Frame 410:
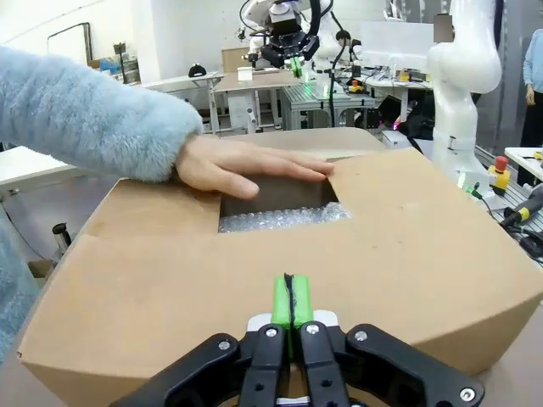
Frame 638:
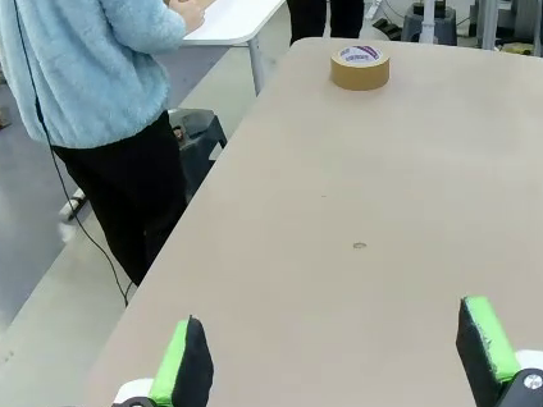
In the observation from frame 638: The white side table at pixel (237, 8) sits 122 cm from the camera.
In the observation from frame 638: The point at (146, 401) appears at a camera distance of 10 cm.
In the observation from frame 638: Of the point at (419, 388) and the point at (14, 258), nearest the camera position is the point at (419, 388).
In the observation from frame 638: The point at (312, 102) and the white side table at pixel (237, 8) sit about 60 cm from each other.
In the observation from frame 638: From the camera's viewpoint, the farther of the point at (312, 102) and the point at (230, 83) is the point at (230, 83).
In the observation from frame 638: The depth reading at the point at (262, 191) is 64 cm.
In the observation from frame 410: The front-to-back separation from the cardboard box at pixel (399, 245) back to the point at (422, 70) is 176 cm.
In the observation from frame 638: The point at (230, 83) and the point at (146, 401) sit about 280 cm from each other.
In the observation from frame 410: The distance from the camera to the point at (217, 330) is 14 cm.
